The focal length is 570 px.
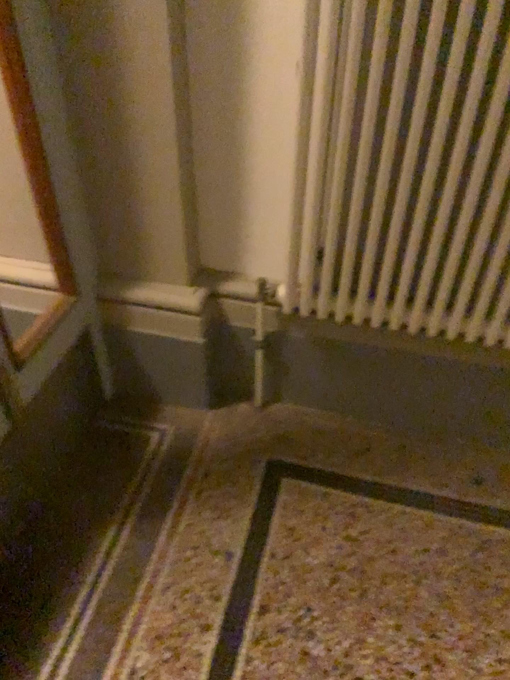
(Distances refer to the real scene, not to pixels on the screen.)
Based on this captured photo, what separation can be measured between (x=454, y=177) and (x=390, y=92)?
23 cm

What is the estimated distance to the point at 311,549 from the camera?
1439 millimetres

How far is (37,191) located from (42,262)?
0.96 feet

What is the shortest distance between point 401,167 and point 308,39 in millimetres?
311

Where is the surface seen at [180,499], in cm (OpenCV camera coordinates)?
(-20, 45, 154)

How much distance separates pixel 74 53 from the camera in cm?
122

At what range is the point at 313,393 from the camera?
1.77 m

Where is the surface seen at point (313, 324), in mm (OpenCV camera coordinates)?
(165, -24, 1584)

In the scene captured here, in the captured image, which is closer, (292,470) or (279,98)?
(279,98)

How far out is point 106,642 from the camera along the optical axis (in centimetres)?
126

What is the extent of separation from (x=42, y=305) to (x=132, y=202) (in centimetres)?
46

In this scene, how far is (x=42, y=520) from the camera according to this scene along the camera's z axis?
1.48 metres

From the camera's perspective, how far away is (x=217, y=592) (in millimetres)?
1354

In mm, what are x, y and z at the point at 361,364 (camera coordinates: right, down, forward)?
(310, 90, 1647)

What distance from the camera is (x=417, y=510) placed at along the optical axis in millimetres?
1534

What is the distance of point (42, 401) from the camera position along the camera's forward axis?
142 centimetres

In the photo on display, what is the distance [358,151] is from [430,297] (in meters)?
0.42

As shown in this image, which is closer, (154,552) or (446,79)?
(446,79)

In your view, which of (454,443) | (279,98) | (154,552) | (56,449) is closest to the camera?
(279,98)

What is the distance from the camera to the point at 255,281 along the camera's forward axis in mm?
1592

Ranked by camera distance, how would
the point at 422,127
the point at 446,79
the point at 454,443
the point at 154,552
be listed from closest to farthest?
the point at 446,79 → the point at 422,127 → the point at 154,552 → the point at 454,443

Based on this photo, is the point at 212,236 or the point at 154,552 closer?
the point at 154,552

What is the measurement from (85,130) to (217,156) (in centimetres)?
32
